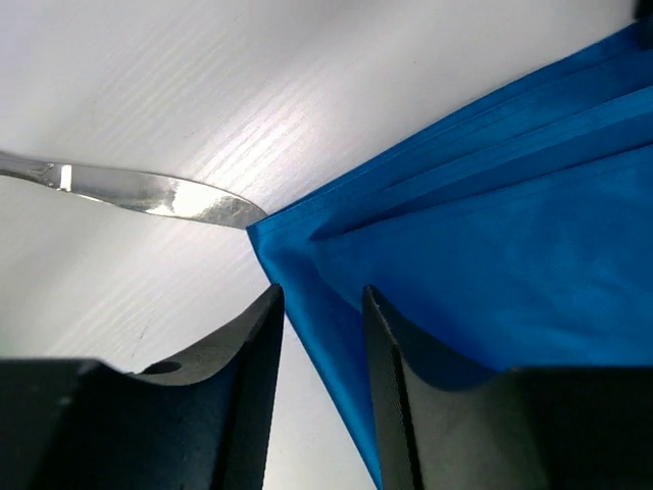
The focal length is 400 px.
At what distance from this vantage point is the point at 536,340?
166 millimetres

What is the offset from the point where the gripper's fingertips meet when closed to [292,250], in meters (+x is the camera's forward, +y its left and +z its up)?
(0.034, 0.014, 0.015)

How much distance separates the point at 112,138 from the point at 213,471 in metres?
0.177

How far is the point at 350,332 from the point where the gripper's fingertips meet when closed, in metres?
0.044

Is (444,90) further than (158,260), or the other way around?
(158,260)

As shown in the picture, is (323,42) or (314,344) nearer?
(323,42)

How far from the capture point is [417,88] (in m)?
0.162

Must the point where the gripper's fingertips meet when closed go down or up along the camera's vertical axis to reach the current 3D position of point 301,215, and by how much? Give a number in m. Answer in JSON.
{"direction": "up", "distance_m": 0.031}

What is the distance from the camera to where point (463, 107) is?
0.159 metres

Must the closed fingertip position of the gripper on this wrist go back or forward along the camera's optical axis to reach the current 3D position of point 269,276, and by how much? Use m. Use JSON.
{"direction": "forward", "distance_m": 0.038}

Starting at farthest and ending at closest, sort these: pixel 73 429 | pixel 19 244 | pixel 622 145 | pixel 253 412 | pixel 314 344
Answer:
pixel 19 244, pixel 314 344, pixel 622 145, pixel 253 412, pixel 73 429

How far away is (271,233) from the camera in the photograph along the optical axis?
18.3cm

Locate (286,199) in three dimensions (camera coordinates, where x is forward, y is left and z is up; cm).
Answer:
(18.1, 1.9, 2.0)

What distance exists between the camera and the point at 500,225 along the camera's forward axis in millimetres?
163

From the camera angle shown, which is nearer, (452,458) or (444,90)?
(452,458)

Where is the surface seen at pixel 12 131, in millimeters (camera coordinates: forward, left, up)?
(205, 164, 59)

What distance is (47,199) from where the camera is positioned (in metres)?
0.208

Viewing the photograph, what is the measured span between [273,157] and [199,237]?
5.4cm

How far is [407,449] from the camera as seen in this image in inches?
2.62

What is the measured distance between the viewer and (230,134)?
0.181m

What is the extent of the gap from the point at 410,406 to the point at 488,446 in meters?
0.022

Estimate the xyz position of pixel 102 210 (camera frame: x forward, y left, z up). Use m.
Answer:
(0.202, 0.115, 0.017)

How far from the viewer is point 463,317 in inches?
6.74

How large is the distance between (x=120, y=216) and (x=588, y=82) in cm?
21.4

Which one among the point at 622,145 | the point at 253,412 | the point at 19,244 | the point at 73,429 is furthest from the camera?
the point at 19,244

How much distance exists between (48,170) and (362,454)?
214 mm

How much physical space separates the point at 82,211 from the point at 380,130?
0.156 m
